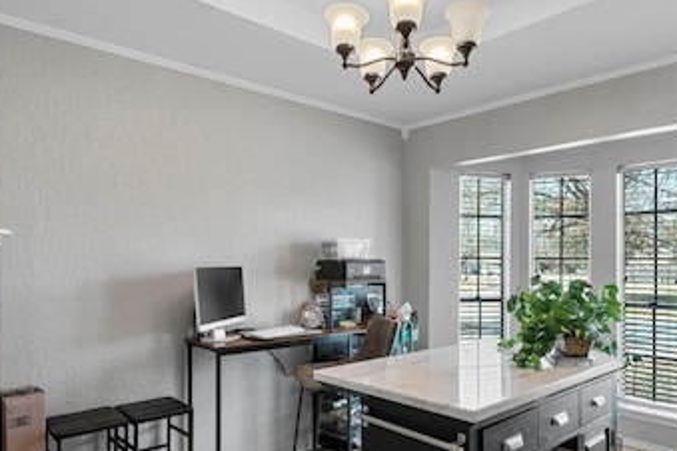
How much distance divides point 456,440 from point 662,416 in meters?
3.17

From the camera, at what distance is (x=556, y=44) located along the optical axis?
3.03m

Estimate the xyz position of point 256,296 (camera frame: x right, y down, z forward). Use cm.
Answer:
(-59, 53, 375)

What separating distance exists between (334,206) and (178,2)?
2.03m

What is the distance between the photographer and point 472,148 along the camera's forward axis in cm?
432

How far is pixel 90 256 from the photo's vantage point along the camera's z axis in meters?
3.00

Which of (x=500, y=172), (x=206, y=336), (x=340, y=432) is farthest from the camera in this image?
(x=500, y=172)

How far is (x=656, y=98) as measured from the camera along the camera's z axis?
10.7 ft

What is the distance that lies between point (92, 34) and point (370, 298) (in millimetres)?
2545

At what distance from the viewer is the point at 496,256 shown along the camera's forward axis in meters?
4.86

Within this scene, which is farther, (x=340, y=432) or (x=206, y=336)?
(x=340, y=432)

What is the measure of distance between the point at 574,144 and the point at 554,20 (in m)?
1.23

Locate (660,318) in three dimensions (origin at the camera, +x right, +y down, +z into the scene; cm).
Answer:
(255, 75, 397)

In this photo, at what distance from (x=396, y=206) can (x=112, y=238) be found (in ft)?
8.37

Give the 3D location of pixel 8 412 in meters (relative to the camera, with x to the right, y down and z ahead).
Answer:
(-1.54, 0.89, 2.42)

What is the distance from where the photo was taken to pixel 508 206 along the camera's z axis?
4.88 meters

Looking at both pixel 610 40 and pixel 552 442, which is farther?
pixel 610 40

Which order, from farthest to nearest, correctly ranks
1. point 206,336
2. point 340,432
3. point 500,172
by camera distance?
point 500,172, point 340,432, point 206,336

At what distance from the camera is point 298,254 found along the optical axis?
158 inches

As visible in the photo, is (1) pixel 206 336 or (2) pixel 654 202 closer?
(1) pixel 206 336

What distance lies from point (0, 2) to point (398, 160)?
316cm

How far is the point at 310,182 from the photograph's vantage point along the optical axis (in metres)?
4.14

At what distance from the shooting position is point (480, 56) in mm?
3225
